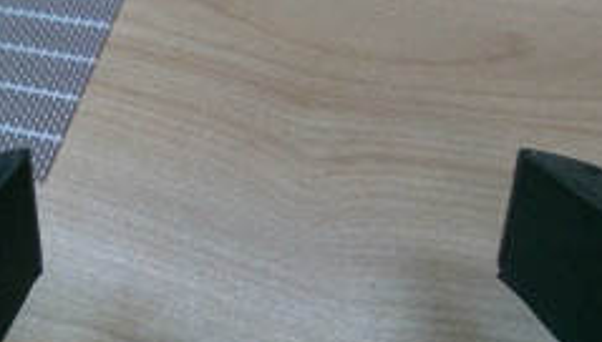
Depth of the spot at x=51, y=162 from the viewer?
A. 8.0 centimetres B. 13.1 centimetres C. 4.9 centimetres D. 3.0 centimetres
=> B.
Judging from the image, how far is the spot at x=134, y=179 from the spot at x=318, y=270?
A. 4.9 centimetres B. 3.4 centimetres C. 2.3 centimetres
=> A.
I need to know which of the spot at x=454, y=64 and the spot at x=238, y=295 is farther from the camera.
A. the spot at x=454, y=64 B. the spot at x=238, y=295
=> A.
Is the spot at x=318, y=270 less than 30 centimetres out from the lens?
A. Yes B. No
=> A.
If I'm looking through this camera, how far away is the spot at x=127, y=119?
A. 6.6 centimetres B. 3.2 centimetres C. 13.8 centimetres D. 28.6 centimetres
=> C.
